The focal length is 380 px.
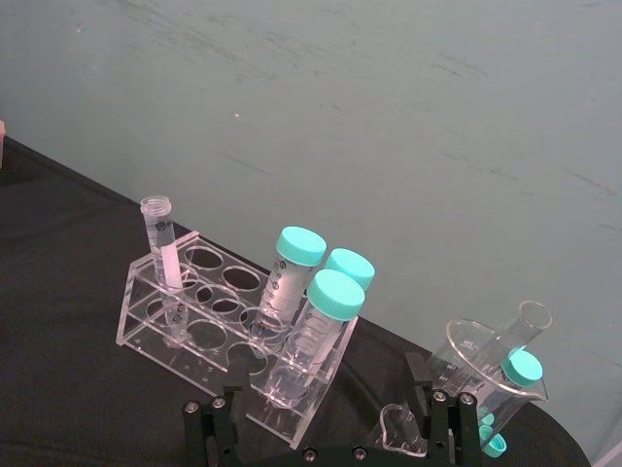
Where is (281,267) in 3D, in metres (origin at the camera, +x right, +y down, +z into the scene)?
(-0.020, 0.023, 0.267)

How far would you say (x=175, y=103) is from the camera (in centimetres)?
80.2

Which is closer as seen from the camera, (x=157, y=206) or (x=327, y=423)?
(x=157, y=206)

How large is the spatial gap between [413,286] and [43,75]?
94.9 centimetres

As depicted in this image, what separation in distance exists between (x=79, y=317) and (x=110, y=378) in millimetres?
64

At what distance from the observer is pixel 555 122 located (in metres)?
0.600

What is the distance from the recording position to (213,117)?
788 millimetres

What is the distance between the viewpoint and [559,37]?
1.853 feet

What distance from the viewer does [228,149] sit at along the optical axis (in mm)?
802

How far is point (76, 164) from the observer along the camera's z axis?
3.052ft

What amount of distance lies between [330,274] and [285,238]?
4.3 cm

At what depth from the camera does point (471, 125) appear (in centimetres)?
64.0

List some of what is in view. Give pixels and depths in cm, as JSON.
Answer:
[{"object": "test tube", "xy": [163, 258], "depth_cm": 25.3}]

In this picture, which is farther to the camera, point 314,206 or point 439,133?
point 314,206

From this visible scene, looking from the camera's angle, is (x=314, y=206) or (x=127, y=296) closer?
(x=127, y=296)

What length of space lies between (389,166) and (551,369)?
0.509m

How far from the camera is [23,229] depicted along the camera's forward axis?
0.360 metres

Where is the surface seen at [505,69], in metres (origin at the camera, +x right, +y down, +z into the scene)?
(0.309, -0.260, 0.598)
